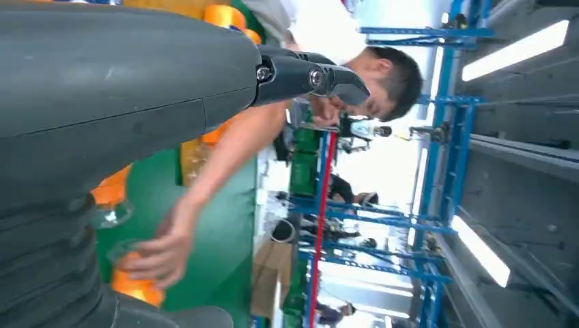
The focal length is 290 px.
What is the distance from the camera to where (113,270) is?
0.423 metres
